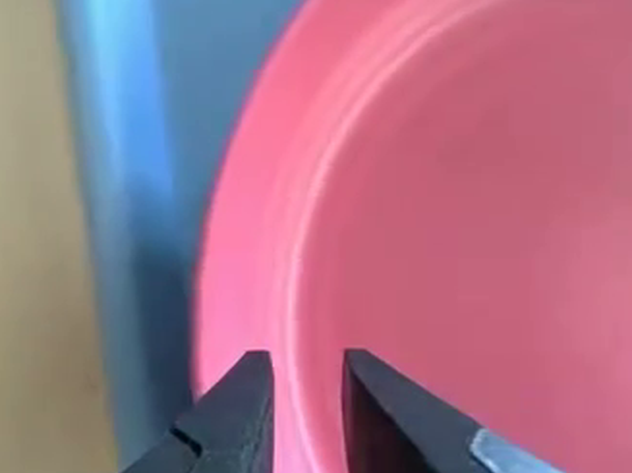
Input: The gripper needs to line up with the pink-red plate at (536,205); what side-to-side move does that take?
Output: right by 0.068 meters
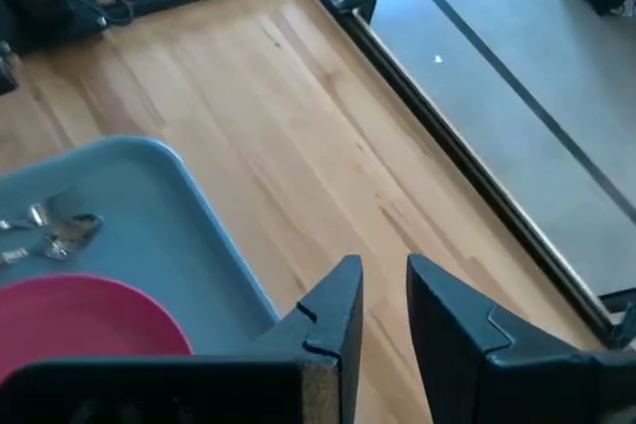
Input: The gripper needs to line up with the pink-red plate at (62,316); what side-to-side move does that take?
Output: left by 0.280 meters
